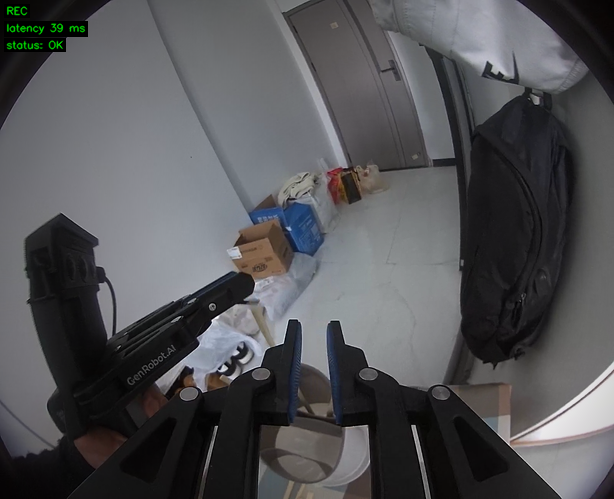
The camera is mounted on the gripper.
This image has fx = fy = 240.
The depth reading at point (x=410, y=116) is 1.7 m.
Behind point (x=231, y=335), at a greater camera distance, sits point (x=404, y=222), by 0.5 m.
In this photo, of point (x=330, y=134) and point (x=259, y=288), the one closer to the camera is point (x=259, y=288).
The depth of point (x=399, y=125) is 1.8 m.
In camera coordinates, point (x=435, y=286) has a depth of 0.9 m.
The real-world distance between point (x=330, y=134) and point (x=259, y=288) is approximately 1.8 m.
